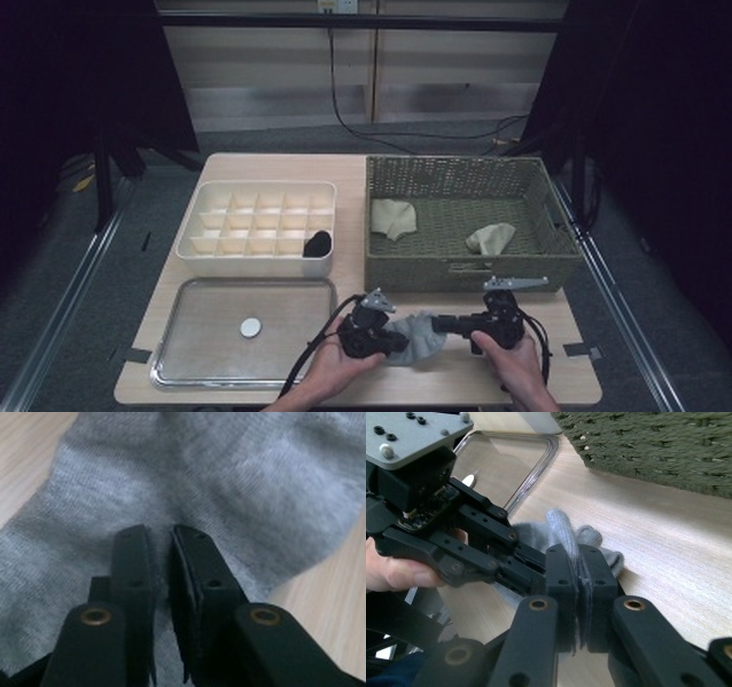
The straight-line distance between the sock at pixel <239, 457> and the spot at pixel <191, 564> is 5.0 centimetres.
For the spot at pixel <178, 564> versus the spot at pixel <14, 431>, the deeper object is the spot at pixel <14, 431>.
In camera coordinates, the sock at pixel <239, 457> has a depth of 11.8 centimetres.
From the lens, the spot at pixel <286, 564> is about 11.2 centimetres away.
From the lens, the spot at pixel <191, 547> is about 9.1 centimetres away.
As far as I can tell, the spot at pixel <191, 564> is 8.3 centimetres from the camera.
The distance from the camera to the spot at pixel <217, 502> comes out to 10.6 centimetres.
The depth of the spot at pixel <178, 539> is 9.5 centimetres.
